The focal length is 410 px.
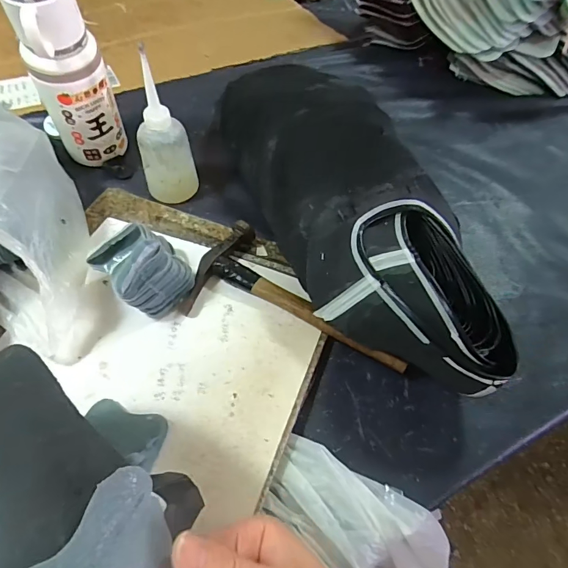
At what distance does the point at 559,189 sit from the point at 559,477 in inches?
32.67

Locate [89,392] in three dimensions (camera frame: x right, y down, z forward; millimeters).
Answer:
(-176, 98, 375)

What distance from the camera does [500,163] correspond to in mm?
593

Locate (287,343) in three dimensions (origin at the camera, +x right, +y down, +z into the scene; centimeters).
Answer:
(0.3, 5.9, 41.2)

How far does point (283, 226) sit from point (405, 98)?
15.88 inches

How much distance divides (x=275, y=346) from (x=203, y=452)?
4.61 inches

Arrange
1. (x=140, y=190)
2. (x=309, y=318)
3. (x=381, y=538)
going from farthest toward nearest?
1. (x=140, y=190)
2. (x=309, y=318)
3. (x=381, y=538)

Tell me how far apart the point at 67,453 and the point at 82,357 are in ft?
0.741

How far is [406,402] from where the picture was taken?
397 millimetres

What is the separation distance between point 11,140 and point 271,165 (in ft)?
0.872

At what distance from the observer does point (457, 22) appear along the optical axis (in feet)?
2.079

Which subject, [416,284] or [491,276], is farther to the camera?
[491,276]

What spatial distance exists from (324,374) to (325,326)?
47 millimetres

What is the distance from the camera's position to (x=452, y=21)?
0.637 meters

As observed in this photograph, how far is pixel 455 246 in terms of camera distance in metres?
0.398

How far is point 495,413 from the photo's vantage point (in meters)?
0.392

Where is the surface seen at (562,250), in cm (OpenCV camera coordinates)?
(35.3, -4.3, 52.5)

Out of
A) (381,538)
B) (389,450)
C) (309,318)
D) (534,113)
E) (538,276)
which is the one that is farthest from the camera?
(534,113)

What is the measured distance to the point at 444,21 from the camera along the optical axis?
2.115 feet

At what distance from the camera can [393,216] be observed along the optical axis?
1.347ft

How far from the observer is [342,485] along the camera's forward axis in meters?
0.343

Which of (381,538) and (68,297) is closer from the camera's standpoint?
(381,538)

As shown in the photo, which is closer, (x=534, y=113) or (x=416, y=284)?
(x=416, y=284)
